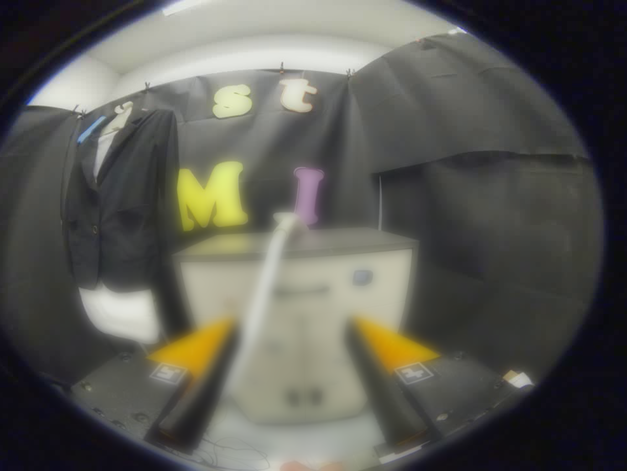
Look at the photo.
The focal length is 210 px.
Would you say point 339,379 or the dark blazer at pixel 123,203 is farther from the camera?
point 339,379
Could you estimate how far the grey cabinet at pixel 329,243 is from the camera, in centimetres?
45 cm
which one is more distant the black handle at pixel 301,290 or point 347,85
point 347,85
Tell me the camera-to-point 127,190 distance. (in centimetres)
37 cm
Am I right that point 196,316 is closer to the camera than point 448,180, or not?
yes
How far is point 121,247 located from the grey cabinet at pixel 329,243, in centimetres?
53 cm
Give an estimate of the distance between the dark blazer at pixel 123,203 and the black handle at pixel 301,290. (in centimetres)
52 cm
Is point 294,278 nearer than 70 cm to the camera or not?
yes
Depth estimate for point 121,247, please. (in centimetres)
37 cm
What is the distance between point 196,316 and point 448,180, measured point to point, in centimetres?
87 cm
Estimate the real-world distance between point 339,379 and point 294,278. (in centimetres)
42 cm
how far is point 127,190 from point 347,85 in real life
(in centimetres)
121 cm
